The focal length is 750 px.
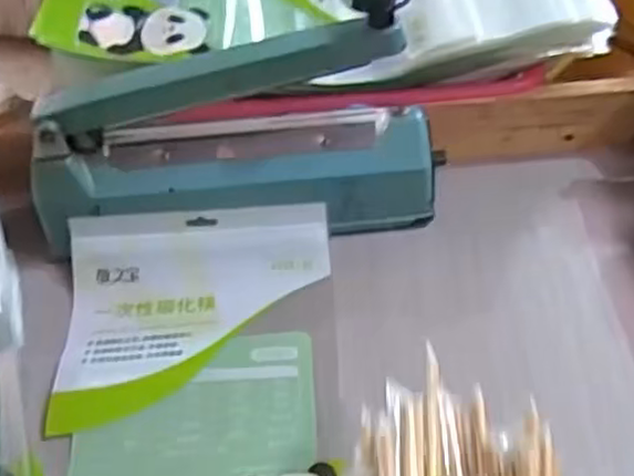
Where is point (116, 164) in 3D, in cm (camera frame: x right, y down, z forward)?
(-14.7, -5.3, 56.9)

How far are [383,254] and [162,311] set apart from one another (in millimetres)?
176

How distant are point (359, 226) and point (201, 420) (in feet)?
0.66

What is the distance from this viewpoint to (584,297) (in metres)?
0.55

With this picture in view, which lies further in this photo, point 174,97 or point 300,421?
point 174,97

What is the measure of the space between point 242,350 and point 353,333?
8.1 cm

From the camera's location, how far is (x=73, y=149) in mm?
561

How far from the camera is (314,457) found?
0.48 metres

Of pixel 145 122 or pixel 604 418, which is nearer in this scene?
pixel 604 418

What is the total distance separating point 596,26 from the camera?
597 mm

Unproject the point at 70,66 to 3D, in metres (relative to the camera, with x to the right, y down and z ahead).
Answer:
(-0.184, -0.127, 0.586)

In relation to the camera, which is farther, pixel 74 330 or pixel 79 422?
pixel 74 330

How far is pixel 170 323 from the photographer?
556mm

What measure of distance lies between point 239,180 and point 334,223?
8.1 cm

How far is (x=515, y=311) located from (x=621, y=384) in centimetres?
9.4

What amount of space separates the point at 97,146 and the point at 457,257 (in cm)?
28.6

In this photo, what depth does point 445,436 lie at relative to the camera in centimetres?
39.4

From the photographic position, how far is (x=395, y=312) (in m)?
0.56

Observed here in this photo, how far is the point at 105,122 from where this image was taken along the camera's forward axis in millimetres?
561

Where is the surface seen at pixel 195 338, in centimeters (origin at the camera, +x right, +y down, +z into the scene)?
(-8.7, 7.3, 54.1)

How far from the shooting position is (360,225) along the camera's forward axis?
0.60 meters
